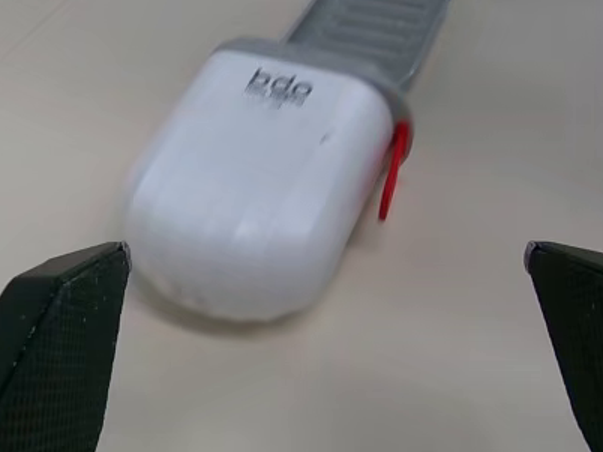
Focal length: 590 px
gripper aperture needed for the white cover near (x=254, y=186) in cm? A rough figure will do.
6
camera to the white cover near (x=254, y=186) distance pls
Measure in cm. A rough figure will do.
16
